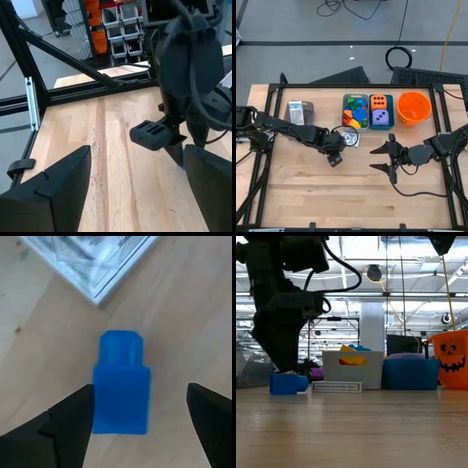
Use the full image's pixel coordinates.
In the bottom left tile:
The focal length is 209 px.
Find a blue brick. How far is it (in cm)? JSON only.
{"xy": [121, 387], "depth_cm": 11.3}
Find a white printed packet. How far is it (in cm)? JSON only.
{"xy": [93, 262], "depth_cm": 12.0}
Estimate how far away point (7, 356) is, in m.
0.14
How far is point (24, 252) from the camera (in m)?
0.13
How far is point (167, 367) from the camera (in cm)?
14.6
